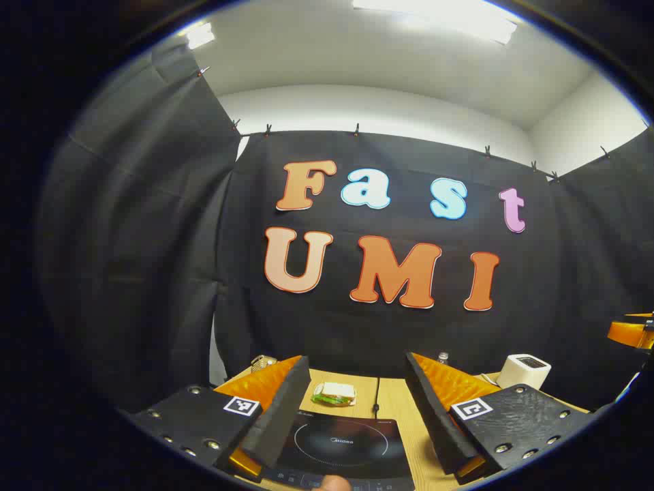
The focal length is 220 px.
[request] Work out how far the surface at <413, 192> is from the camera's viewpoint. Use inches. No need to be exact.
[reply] It's about 37 inches away.
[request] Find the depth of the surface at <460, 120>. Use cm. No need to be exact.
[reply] That's 120 centimetres.
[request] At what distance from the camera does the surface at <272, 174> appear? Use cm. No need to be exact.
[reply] Looks like 109 centimetres.
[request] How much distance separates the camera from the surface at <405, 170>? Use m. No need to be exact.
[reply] Roughly 0.96 metres from the viewpoint.
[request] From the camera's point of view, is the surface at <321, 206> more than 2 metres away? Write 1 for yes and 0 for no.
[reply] 0
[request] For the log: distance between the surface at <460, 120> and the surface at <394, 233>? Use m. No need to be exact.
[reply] Looks like 1.31 metres.
